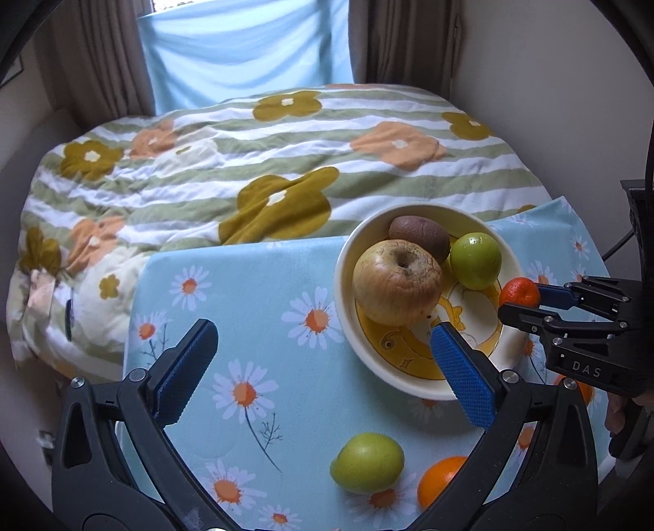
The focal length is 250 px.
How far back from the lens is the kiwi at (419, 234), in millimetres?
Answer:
226 millimetres
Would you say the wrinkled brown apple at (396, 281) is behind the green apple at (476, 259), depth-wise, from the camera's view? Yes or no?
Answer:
no
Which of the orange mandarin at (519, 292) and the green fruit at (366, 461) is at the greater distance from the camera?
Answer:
the orange mandarin
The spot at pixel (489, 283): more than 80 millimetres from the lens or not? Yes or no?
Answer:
yes
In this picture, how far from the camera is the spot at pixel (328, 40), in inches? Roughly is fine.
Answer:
39 inches
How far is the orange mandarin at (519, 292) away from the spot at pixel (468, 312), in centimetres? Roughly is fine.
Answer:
7 centimetres
